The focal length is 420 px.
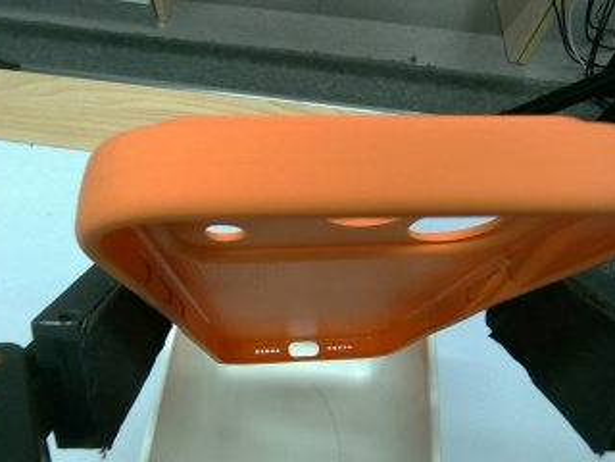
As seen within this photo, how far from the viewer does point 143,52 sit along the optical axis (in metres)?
1.324

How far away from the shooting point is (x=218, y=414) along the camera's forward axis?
8.66 inches

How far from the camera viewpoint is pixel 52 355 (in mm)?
63

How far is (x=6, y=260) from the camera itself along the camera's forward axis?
0.849ft

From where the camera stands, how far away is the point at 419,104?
4.155ft

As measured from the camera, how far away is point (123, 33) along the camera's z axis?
133.8cm

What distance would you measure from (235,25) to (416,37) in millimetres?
597

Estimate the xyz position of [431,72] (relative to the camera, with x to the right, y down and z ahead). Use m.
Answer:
(0.393, -0.505, 1.340)

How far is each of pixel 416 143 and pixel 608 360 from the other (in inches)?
2.08

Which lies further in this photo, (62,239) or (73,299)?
(62,239)

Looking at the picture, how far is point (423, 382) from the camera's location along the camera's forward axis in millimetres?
154

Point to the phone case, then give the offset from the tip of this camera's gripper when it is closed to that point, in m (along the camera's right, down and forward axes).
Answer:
(375, 181), offset (0.003, -0.011, -0.069)

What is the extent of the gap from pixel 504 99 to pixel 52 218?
1.341m

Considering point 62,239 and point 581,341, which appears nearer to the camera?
point 581,341

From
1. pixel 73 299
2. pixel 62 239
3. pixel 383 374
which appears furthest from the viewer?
pixel 62 239

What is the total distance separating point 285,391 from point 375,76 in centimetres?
125.8

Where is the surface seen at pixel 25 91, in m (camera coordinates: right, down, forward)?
(-0.250, -0.124, 0.359)

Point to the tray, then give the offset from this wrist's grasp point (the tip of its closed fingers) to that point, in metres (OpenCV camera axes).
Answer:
(289, 412), offset (-0.014, 0.091, 0.110)

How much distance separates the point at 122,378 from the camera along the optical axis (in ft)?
0.247
